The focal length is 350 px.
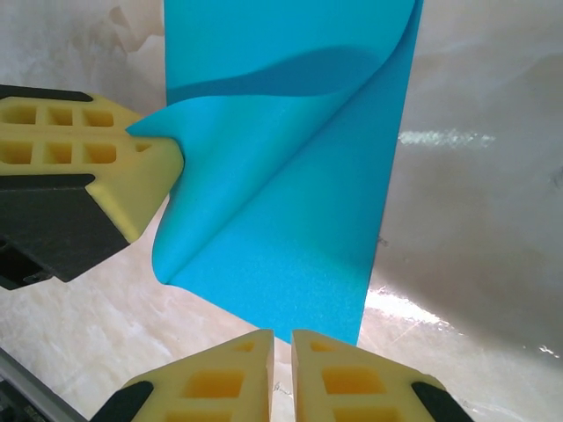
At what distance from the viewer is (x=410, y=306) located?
0.343ft

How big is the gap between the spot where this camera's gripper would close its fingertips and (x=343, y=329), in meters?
0.034

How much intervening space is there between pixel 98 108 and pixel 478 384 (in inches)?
5.93

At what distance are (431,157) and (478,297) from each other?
40mm

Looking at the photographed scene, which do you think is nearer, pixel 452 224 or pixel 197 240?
pixel 452 224

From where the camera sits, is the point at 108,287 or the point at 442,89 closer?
the point at 442,89

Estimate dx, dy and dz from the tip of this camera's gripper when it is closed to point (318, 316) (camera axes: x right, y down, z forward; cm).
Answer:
(1.2, 0.2, 3.1)

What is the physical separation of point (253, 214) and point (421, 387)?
0.084 meters

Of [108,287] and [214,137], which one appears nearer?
[214,137]

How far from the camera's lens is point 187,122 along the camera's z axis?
122 mm

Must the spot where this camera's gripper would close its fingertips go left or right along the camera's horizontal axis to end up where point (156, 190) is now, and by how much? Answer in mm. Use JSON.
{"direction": "left", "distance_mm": 45}

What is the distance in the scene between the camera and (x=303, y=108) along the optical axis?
0.101m

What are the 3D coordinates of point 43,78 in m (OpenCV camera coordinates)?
(-0.138, -0.079, 0.198)

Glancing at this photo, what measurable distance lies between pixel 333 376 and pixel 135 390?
38mm

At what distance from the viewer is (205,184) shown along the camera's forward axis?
0.402 ft

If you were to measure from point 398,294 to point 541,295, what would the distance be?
0.036m

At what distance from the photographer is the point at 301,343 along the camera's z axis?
0.080 m

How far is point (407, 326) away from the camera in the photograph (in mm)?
107

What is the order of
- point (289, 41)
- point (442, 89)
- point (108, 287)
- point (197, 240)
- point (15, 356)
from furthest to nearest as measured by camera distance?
1. point (15, 356)
2. point (108, 287)
3. point (197, 240)
4. point (289, 41)
5. point (442, 89)

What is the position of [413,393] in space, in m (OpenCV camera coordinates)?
(0.023, 0.031, 0.060)

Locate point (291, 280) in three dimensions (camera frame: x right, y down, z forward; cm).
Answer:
(0.4, 2.4, 12.8)

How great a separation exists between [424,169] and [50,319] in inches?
12.04

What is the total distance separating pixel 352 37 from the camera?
0.317 feet

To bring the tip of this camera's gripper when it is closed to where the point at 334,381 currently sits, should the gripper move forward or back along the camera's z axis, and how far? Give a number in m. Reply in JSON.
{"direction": "back", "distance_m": 0.022}

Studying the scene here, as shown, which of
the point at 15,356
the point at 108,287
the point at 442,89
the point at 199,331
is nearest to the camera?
the point at 442,89

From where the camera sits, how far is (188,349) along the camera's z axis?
0.578ft

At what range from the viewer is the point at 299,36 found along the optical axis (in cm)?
10.5
